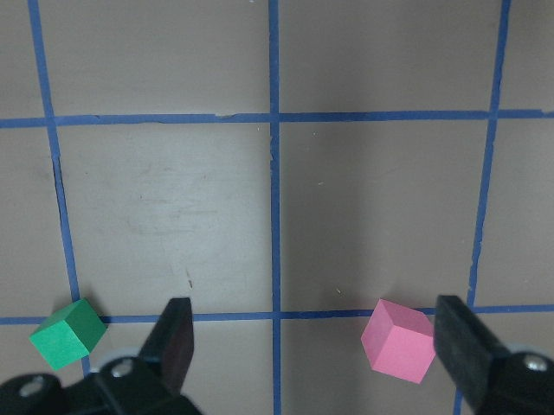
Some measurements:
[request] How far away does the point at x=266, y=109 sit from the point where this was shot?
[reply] ~0.432 m
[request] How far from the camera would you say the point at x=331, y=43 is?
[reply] ~0.418 m
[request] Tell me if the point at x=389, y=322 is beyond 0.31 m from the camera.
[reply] yes
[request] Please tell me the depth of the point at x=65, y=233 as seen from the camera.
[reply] ~0.460 m
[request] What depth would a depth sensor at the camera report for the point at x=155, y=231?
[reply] ~0.463 m
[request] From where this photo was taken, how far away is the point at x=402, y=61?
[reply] ~0.424 m
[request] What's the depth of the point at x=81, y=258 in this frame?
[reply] ~0.469 m
